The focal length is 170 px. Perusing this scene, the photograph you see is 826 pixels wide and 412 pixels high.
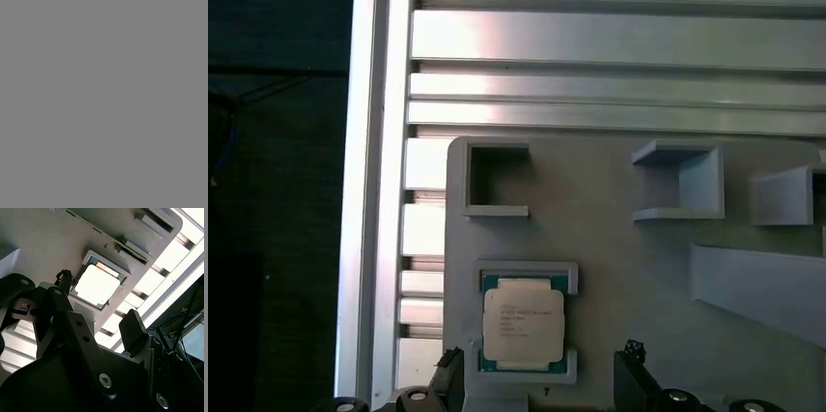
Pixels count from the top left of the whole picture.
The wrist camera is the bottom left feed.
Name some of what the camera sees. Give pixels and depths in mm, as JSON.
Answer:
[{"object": "cpu", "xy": [97, 286], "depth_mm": 197}]

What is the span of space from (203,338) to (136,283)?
129.9 centimetres

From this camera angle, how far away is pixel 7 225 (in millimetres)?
169

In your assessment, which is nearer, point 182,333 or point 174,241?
point 174,241

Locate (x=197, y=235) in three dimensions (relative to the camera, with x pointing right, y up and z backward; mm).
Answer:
(107, 84, -195)

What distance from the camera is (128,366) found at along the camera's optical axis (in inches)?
3.50

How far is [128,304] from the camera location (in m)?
0.24

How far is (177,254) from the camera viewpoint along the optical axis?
0.21 m

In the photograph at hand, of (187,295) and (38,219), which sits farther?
(187,295)

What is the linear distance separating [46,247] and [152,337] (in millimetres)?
147

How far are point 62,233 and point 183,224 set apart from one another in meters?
0.13

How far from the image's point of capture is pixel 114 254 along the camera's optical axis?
0.636ft

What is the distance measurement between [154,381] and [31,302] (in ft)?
0.26

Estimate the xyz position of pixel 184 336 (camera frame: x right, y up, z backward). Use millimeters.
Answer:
(589, -188, -1257)

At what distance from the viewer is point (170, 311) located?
130.1cm

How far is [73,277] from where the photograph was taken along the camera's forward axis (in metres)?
0.21

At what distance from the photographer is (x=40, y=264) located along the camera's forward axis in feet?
0.64

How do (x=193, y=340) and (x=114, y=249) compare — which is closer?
(x=114, y=249)
